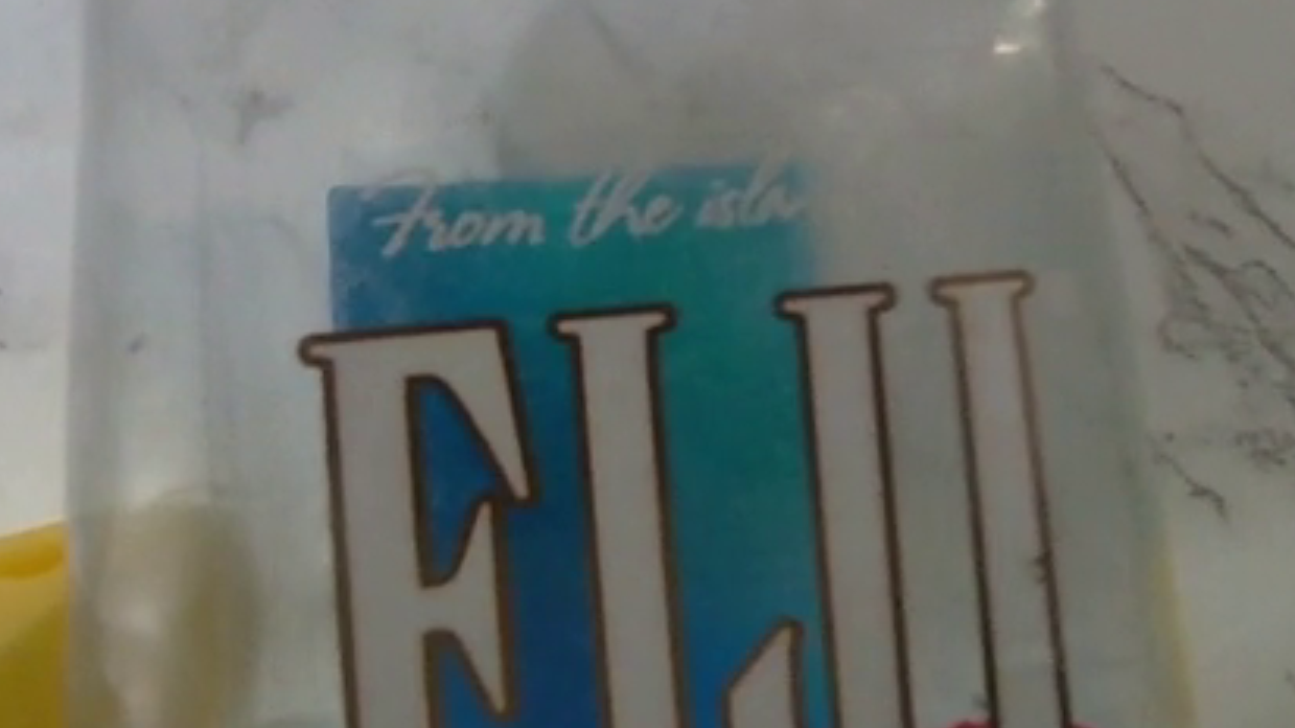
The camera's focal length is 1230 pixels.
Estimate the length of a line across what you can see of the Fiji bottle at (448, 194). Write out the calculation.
Actual size ≈ 8.9 cm
Opposite edges: (83, 194), (1099, 194)
Size in pixels = 1099 - 83 = 1016 px
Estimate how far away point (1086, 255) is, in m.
0.116
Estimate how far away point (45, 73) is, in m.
0.105
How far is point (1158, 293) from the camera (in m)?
0.116
